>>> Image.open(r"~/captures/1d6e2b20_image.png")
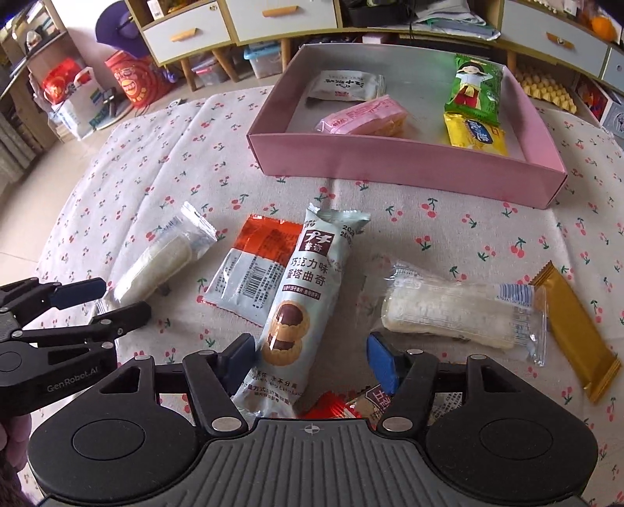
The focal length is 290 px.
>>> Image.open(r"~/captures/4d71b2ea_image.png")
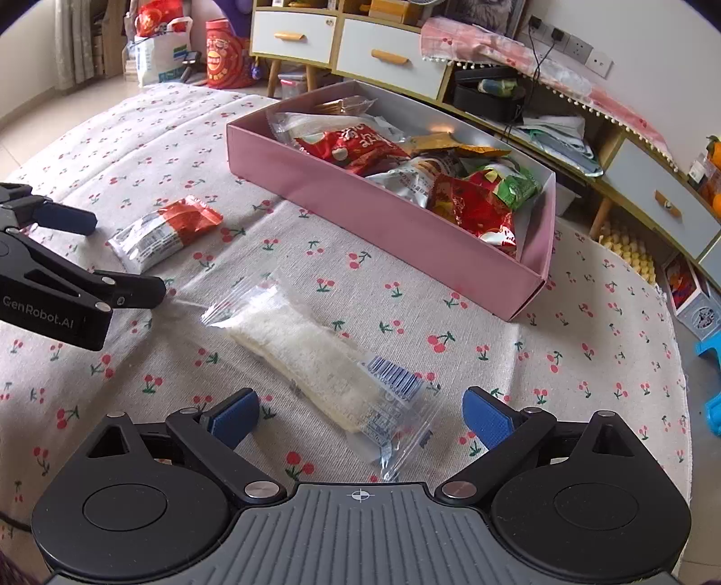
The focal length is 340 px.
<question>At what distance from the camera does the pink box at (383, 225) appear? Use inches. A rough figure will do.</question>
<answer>From the lens, the pink box at (383, 225) is about 8 inches away.</answer>
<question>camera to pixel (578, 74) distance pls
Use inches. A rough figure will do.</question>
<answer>The camera sees pixel (578, 74) at a depth of 26 inches.</answer>
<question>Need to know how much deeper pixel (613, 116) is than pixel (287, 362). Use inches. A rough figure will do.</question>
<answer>Along the depth axis, pixel (613, 116) lies beyond pixel (287, 362) by 18 inches.</answer>
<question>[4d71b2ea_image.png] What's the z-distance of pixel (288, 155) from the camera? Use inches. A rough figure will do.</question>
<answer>In camera coordinates, pixel (288, 155) has a depth of 8 inches.</answer>
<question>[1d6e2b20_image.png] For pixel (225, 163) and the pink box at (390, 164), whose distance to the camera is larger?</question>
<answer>For pixel (225, 163) versus the pink box at (390, 164), the deeper object is pixel (225, 163).</answer>
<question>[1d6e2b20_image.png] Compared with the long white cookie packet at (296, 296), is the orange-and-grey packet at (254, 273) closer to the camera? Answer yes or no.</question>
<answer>No</answer>
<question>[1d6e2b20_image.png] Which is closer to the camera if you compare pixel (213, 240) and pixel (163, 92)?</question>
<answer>In the comparison between pixel (213, 240) and pixel (163, 92), the closer to the camera is pixel (213, 240).</answer>
